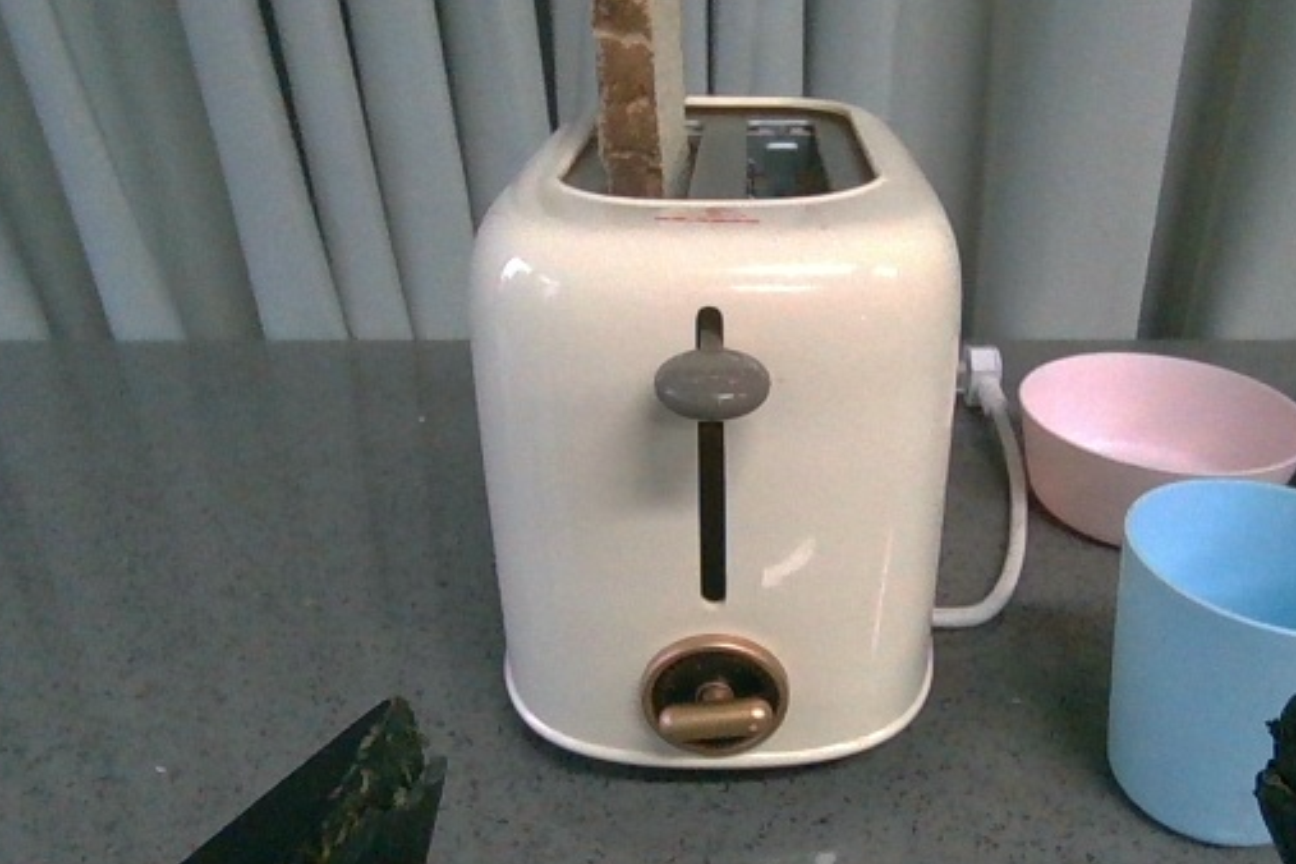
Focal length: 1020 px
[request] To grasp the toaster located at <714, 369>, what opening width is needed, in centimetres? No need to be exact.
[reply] 12 cm.
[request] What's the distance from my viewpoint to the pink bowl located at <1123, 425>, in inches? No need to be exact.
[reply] 19 in.
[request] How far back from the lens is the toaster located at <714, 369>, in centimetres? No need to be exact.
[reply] 21 cm.
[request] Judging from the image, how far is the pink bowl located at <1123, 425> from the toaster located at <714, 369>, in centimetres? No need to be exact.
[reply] 33 cm.
